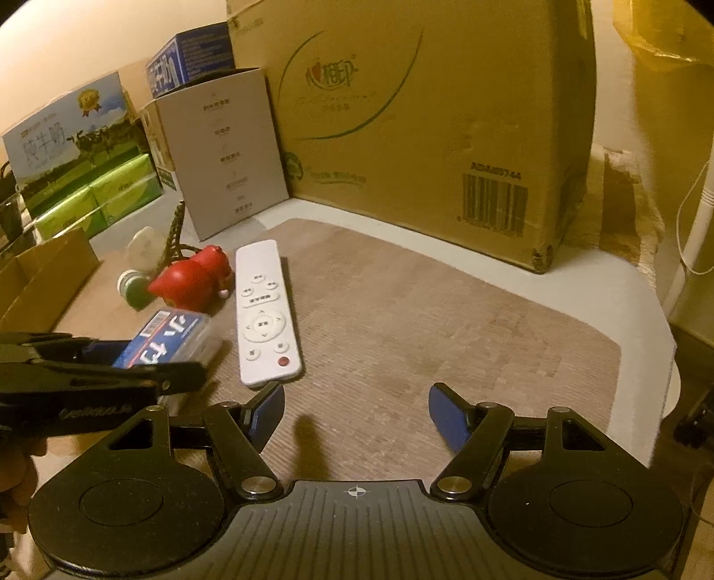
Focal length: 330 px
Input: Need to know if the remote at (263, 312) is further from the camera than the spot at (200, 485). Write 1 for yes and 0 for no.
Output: 1
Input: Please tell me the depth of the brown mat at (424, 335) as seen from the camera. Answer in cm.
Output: 21.1 cm
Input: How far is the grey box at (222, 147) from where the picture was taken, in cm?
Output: 32.3 cm
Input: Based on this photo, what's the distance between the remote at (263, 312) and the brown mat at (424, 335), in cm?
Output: 11.1 cm
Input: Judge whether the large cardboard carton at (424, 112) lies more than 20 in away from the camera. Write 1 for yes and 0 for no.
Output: 0
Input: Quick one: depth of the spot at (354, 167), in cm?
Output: 31.2 cm
